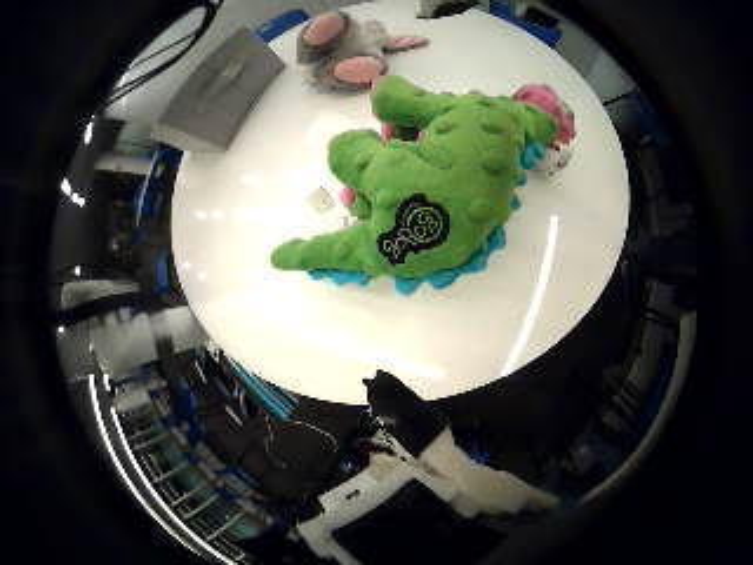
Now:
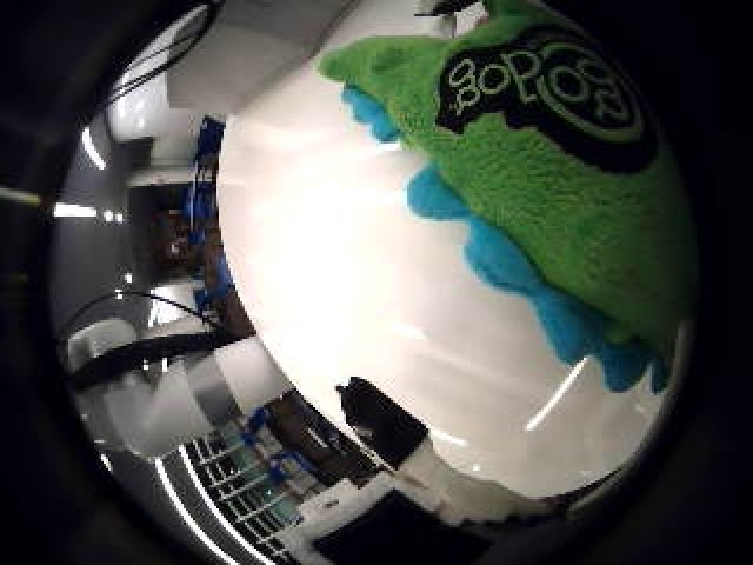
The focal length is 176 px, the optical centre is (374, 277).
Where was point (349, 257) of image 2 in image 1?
[222, 254]
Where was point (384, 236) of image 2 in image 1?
[229, 247]
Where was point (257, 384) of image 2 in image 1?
[185, 329]
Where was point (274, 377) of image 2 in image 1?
[195, 327]
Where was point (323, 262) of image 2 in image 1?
[216, 256]
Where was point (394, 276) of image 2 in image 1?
[230, 260]
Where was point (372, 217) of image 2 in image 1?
[227, 242]
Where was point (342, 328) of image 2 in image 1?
[219, 281]
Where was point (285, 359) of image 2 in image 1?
[201, 309]
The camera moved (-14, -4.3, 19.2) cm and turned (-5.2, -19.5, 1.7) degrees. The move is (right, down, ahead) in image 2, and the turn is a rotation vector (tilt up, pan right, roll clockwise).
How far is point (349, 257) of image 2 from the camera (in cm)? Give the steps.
Match in image 1: (222, 254)
Lens distortion: too large to triangulate
Depth ~ 9.3 cm
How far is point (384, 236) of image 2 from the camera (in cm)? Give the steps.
Match in image 1: (229, 247)
Lens distortion: too large to triangulate
Depth ~ 7.9 cm
